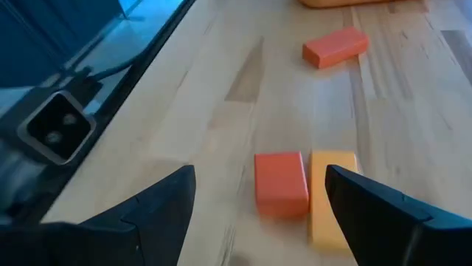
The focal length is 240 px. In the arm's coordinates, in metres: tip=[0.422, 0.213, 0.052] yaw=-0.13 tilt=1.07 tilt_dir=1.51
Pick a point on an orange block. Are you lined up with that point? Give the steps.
Orange block: pixel (282, 199)
Where the gripper would land if it went straight down: (266, 204)
Offset right in the picture ≈ 0.009 m
Offset up in the picture ≈ 0.001 m
Picture right, in the arm's axes = (cos(yaw), sin(yaw)) = (cos(-0.13), sin(-0.13)) = (0.992, -0.130)
Picture up, in the arm's axes = (-sin(yaw), cos(yaw)) = (0.130, 0.992)
Move = offset right * picture right + offset up * picture up = 0.009 * (0.992, -0.130) + 0.001 * (0.130, 0.992) = (0.009, 0.000) m
Goal = tip + move = (0.422, 0.213) + (0.009, 0.000) = (0.431, 0.213) m
Distance to move = sqrt(0.009^2 + 0.000^2) = 0.009 m
Lined up (within 0.02 m)? 0.009 < 0.02, so yes
